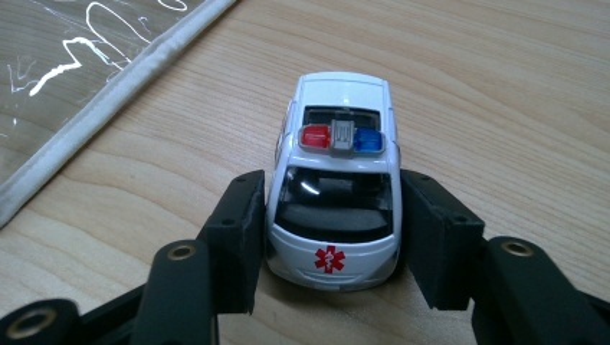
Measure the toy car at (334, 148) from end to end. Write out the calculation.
Actual size: about 6.3 cm
Edge pixels: (334, 72), (334, 289)
Size in pixels = 289 - 72 = 217 px
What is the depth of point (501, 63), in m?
0.156
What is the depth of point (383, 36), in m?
0.167
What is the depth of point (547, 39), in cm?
16.6
